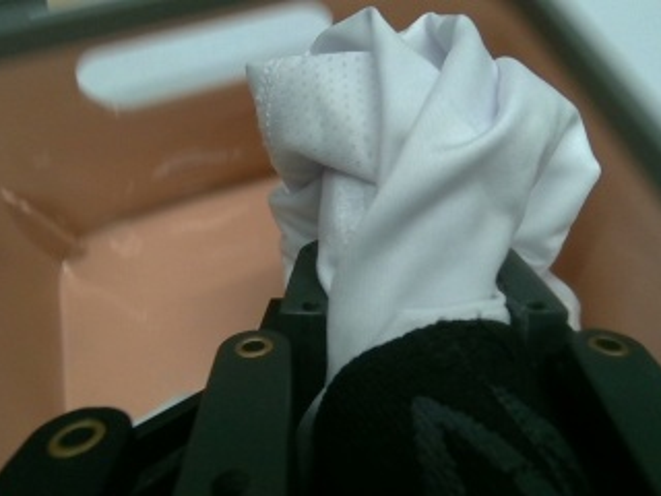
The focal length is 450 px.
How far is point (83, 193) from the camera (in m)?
0.168
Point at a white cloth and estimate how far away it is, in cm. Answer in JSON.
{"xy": [432, 160], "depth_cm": 8.0}
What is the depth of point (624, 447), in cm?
5.3
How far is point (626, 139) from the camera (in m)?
0.110
